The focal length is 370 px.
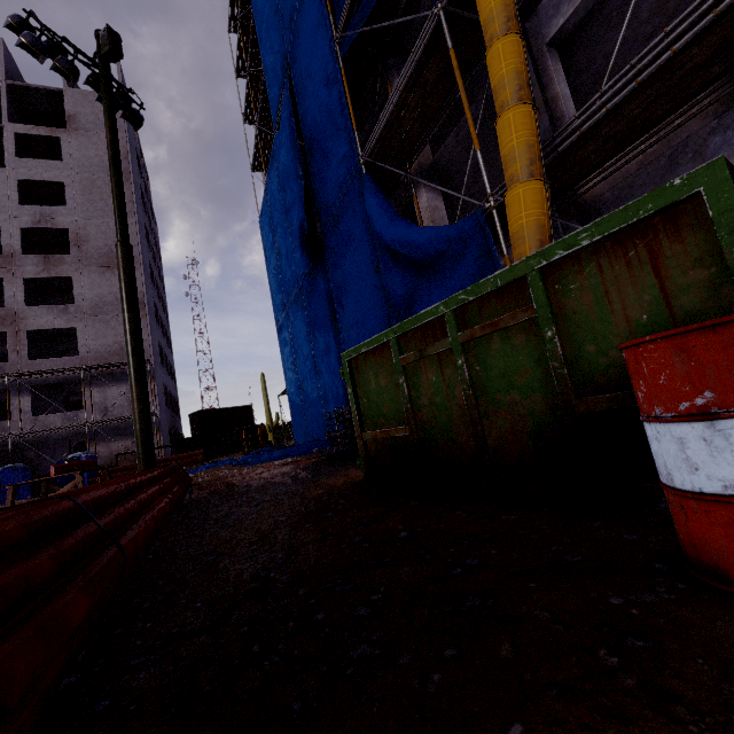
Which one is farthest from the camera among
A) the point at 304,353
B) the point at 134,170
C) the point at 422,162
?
the point at 134,170

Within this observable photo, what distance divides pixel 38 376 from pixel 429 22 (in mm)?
31526

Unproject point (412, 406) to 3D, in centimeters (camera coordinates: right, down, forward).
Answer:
(45, 40, 368)

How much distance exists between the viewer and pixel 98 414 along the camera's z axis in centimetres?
2661

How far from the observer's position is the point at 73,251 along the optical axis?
28.2 metres

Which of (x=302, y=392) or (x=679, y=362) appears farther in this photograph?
(x=302, y=392)

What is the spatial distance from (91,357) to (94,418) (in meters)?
4.53

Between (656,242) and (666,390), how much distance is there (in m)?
1.10

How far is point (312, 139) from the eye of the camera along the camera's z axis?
538 inches

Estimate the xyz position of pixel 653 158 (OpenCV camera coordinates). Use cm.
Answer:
(435, -316, 557)

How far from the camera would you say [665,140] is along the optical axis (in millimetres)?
5402

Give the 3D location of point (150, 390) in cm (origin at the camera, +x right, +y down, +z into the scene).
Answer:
(-1569, 171, 2664)

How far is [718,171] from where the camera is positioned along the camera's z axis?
5.67 feet

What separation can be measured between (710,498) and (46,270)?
36.9m

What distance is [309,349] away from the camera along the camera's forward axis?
17.7m

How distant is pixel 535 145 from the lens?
13.4 feet

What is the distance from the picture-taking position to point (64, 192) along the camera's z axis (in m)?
30.6

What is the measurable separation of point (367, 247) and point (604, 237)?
8.92m

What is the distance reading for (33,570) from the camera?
118cm

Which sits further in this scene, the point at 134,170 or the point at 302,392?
the point at 134,170

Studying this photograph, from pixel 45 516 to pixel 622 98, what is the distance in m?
6.27

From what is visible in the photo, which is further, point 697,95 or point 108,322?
point 108,322

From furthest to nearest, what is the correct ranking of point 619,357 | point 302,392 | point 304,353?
point 302,392, point 304,353, point 619,357
